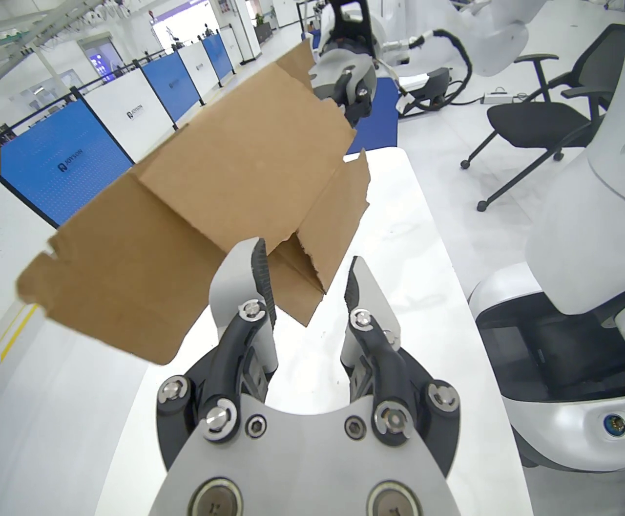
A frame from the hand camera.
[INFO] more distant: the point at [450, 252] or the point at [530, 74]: the point at [530, 74]
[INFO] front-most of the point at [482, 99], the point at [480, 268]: the point at [480, 268]
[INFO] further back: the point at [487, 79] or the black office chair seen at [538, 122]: the point at [487, 79]
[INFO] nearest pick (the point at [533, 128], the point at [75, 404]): the point at [533, 128]
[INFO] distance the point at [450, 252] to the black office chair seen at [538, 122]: 0.75 m
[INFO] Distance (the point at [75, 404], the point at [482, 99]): 3.91 m
